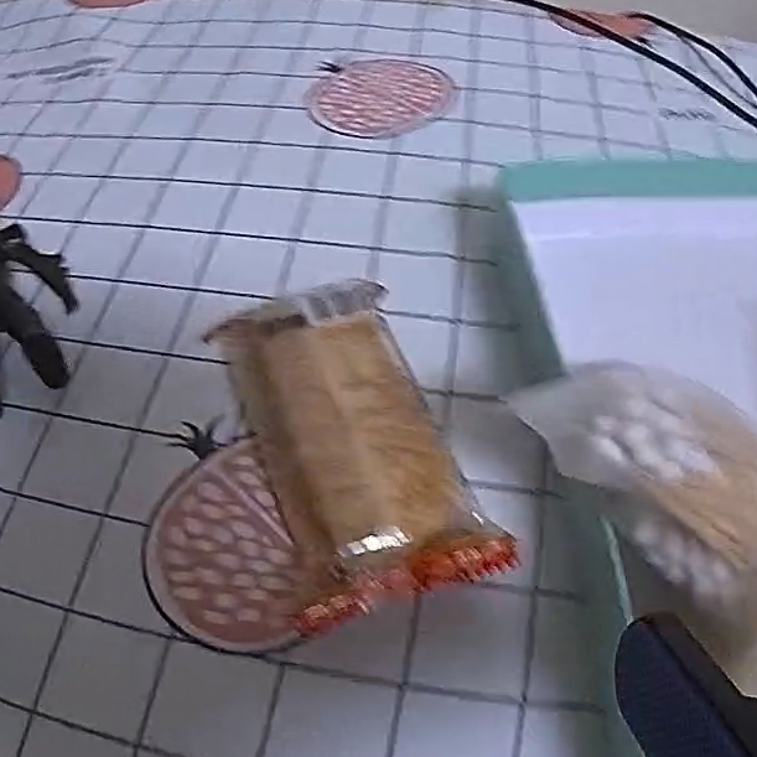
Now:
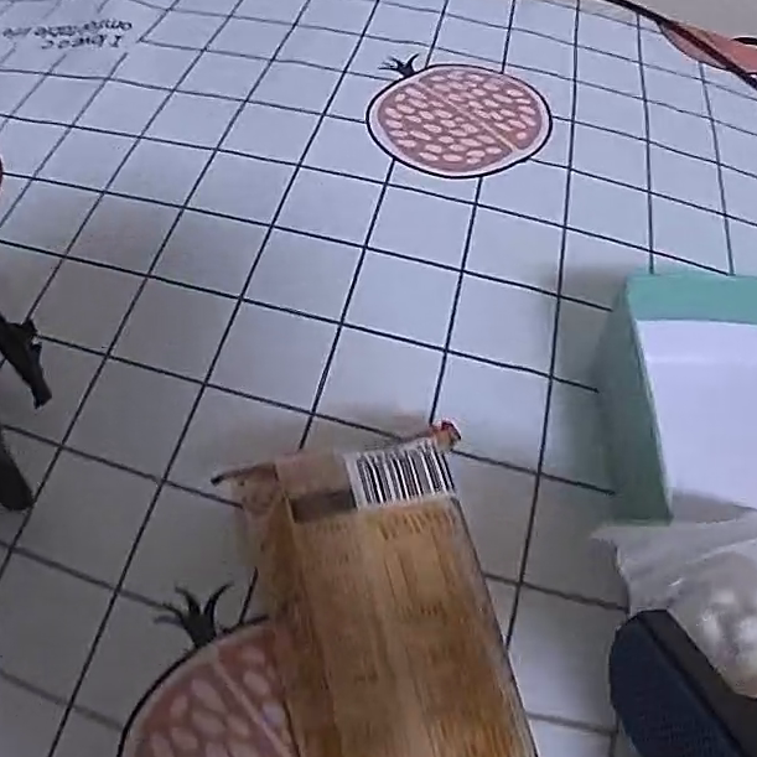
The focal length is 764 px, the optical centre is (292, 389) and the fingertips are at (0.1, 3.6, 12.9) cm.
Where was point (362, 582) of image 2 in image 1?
[315, 369]
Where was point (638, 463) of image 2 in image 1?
[529, 302]
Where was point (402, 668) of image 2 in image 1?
[350, 420]
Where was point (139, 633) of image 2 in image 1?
[156, 456]
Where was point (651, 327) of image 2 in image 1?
[530, 208]
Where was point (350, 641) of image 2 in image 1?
[307, 405]
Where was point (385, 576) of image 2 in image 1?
[332, 364]
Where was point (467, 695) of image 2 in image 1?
[405, 436]
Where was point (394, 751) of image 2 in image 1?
[350, 476]
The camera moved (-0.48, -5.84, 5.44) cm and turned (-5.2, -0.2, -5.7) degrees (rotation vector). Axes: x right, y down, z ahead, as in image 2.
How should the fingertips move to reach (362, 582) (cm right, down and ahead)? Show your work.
Same point in image 1: (315, 369)
Lens distortion: small
Corrected for the turn = (315, 369) rotated by (5.2, 0.2, 5.7) degrees = (323, 302)
Shift in y = 302 - 582 = -280 px
Pixels from centre = 302 - 389 = -87 px
Depth = (focal length * move down - pixels from centre * move ahead) / shift = (764 * (-5.84) - (-87) * 5.44) / (-280) = (-4461.76 - (-473.28)) / (-280) = -3988.48 / (-280) = 14.2 cm
Right of the camera = (x - centre x) * depth / focal length = (362 - 292) * 14.2 / 764 = 1.3 cm
Down from the camera = (y - centre y) * depth / focal length = (582 - 389) * 14.2 / 764 = 3.6 cm
Offset = (right, down, depth) - fingertips = (1.3, 3.6, 14.2) - (0.1, 3.6, 12.9) = (1.2, 0.0, 1.3) cm
If I closed now, would that point be between the fingertips? maybe
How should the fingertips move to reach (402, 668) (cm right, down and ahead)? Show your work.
Same point in image 1: (350, 420)
Lens distortion: large, but it mostly cancels out here
Corrected for the turn = (350, 420) rotated by (5.2, 0.2, 5.7) degrees = (353, 356)
Shift in y = 356 - 668 = -312 px
Pixels from centre = 356 - 389 = -33 px
Depth = (focal length * move down - pixels from centre * move ahead) / shift = (764 * (-5.84) - (-33) * 5.44) / (-312) = (-4461.76 - (-179.52)) / (-312) = -4282.24 / (-312) = 13.7 cm
Right of the camera ~ 2.1 cm
Down from the camera ~ 5.3 cm
Offset = (right, down, depth) - fingertips = (2.1, 5.3, 13.7) - (0.1, 3.6, 12.9) = (2.0, 1.7, 0.8) cm
If I closed now, would that point be between the fingertips? maybe
